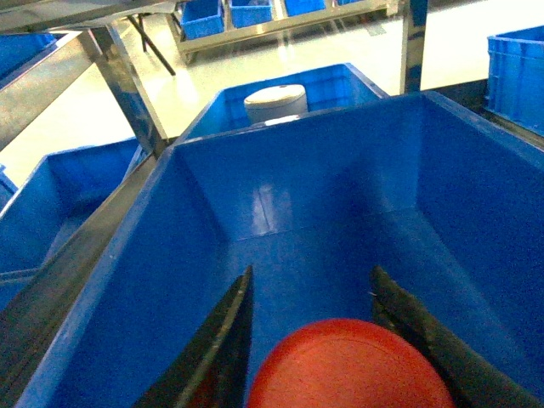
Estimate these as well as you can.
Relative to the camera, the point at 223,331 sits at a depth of 0.072 m.
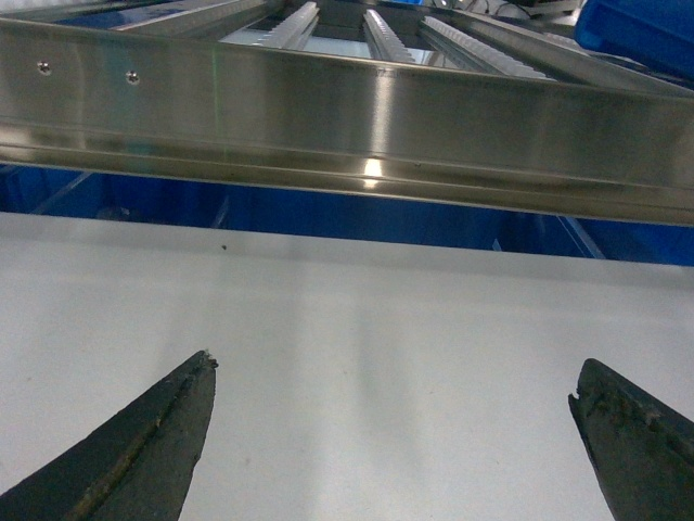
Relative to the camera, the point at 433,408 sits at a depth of 0.305 m.
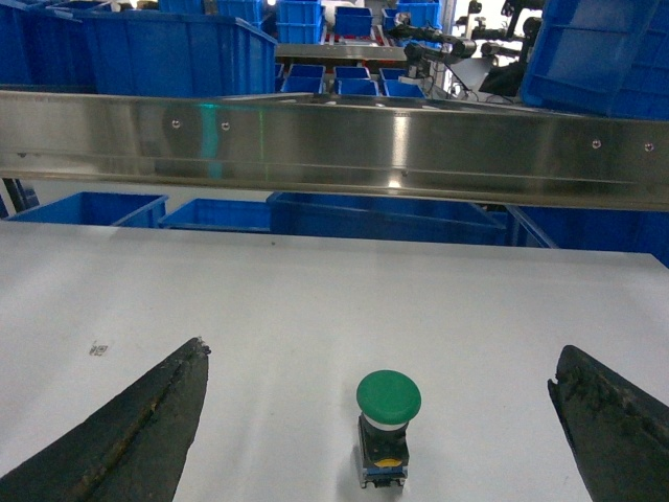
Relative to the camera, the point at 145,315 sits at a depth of 0.420 m.
